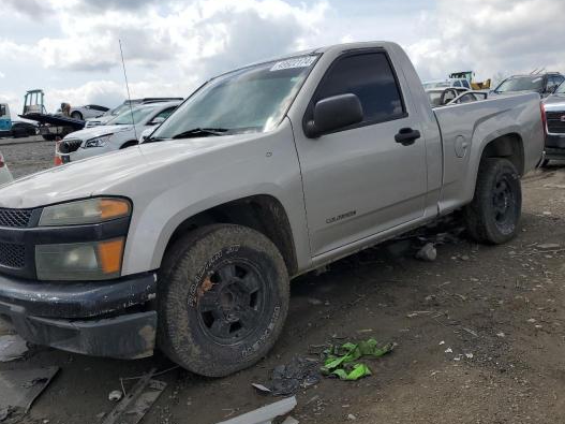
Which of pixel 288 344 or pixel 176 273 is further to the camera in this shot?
pixel 288 344

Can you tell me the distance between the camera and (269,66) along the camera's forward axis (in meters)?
3.87

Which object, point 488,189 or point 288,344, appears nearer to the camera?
point 288,344

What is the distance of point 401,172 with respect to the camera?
382 centimetres

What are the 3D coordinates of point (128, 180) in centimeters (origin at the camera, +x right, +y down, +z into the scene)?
(-76, -15, 259)

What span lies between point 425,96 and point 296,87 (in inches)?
49.3

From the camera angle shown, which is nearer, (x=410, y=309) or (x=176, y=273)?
(x=176, y=273)

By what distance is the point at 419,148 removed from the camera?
13.1 feet

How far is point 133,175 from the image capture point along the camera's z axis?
104 inches

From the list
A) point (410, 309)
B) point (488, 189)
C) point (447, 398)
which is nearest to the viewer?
point (447, 398)

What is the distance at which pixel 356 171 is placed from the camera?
3479 mm

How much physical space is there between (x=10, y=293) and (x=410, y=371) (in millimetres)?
2160

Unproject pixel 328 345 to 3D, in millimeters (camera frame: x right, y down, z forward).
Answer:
(286, 826, 3253)

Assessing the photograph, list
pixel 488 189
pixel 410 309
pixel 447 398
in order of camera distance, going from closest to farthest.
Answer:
pixel 447 398, pixel 410 309, pixel 488 189

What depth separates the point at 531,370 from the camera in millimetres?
2805

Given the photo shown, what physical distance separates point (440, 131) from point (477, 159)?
66 centimetres

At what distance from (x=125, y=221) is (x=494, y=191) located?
12.2 ft

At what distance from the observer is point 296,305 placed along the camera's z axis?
3.93 m

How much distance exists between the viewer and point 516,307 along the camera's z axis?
3663 millimetres

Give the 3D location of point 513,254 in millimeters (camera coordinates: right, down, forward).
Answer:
(2096, 391, 4815)

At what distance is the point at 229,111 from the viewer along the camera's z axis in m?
3.65

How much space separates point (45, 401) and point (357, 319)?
2.00m

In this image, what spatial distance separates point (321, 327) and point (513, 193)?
9.29 feet
